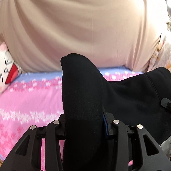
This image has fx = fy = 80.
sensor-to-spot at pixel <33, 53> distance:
44.9 centimetres
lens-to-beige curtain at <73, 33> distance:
38.8 centimetres
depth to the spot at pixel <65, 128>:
7.1 centimetres
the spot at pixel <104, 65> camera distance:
62.4 centimetres
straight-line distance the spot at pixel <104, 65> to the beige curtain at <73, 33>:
35.1 centimetres
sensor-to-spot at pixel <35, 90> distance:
43.7 centimetres
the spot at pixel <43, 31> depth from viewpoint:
34.7 centimetres
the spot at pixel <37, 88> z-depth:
45.2 centimetres
